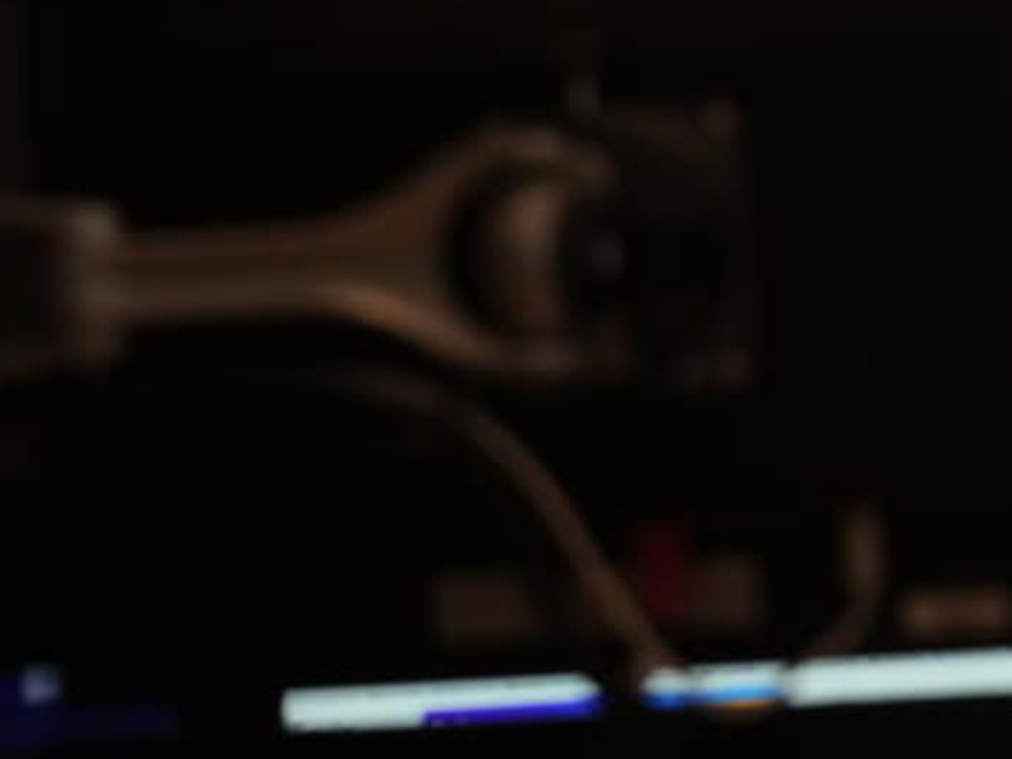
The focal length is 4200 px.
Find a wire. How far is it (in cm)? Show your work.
Pixel: (539, 501)
Edge pixels: (389, 372), (679, 665)
Span in the image = √((679 - 389)² + (665 - 372)²) = 412 px
True span ≈ 18.2 cm
Distance from the camera = focal length × true span / span in the image = 4200 × 18.2 / 412 = 185.5 cm
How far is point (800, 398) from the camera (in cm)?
189.1
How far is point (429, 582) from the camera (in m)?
1.909
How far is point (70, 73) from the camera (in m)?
1.915
